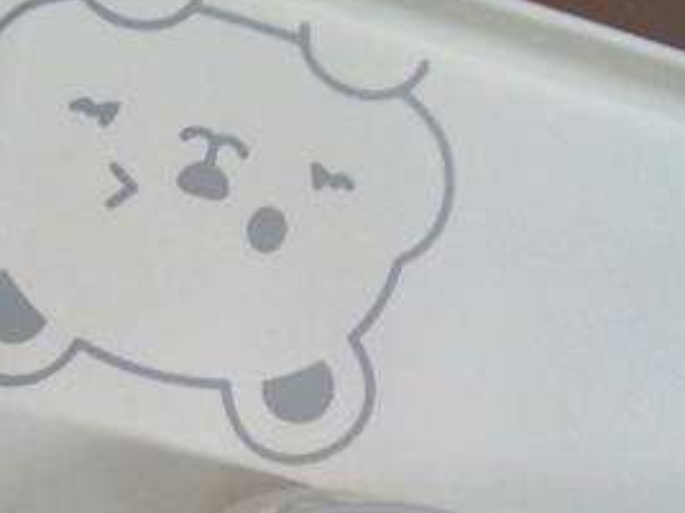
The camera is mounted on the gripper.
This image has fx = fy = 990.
Find the depth of the surface at column 307, row 24. In centimetres, please. Answer in JSON.
Answer:
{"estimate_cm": 21.5}
depth from camera for the surface at column 453, row 19
In centimetres, please. Answer in JSON.
Answer:
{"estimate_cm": 22.2}
Compute the depth of the surface at column 584, row 156 in camera coordinates. In centimetres, please. Answer in JSON.
Answer:
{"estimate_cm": 22.7}
Work out whether the surface at column 423, row 511 or the surface at column 346, row 333 is the more distant one. Answer in JSON.
Answer:
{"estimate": "surface at column 346, row 333"}
What depth does the camera see the surface at column 430, row 182 at, in centimetres? Answer in JSON.
Answer:
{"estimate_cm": 21.8}
i need the depth for the surface at column 221, row 44
In centimetres, please. Answer in JSON.
Answer:
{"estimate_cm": 21.0}
